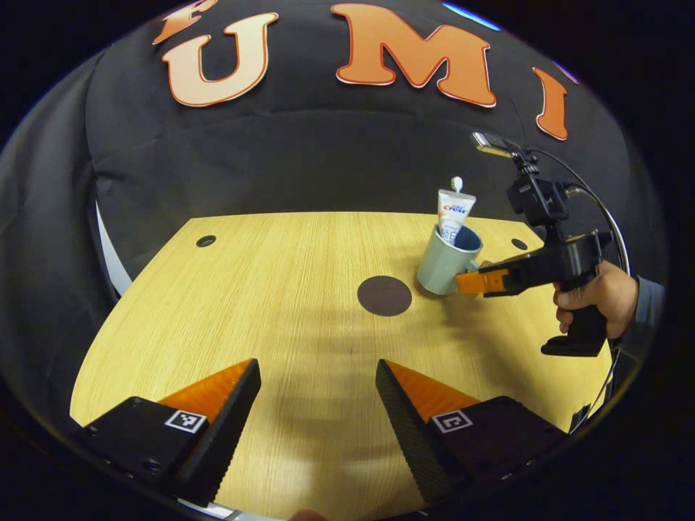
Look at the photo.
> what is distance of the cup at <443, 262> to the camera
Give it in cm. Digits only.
28.3
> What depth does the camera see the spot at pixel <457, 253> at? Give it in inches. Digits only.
10.4
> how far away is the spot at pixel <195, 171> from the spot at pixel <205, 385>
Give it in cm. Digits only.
52.9
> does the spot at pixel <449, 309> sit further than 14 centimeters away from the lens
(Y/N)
Y
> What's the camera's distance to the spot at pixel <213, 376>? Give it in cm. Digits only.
9.7
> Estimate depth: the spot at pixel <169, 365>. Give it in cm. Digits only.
19.8
